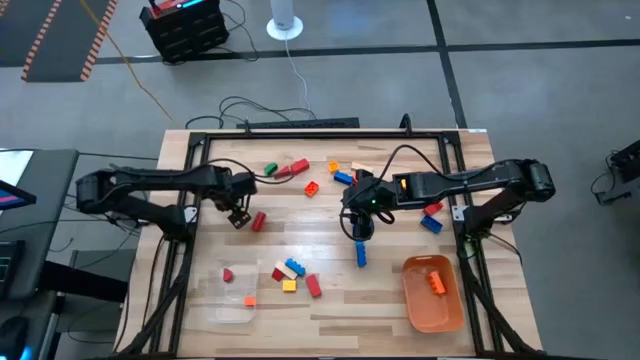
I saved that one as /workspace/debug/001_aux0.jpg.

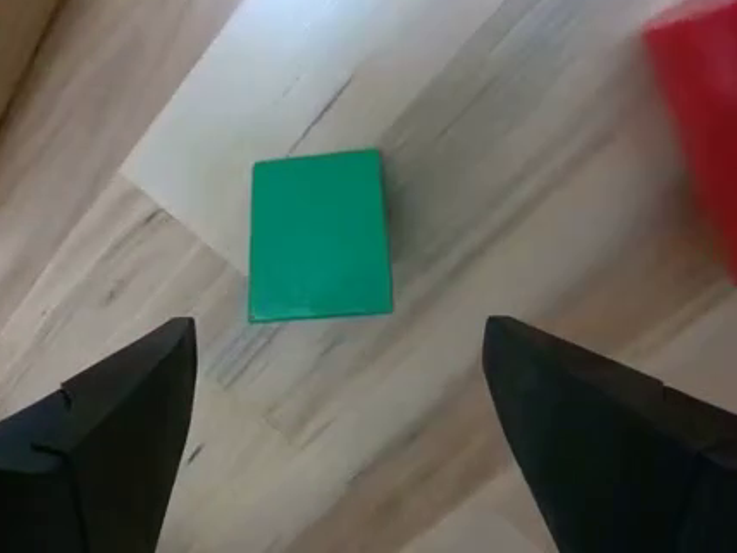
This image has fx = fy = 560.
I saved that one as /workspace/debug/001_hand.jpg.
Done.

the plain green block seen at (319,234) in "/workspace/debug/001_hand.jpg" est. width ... 0.03 meters
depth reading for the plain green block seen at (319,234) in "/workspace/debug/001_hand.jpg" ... 0.12 meters
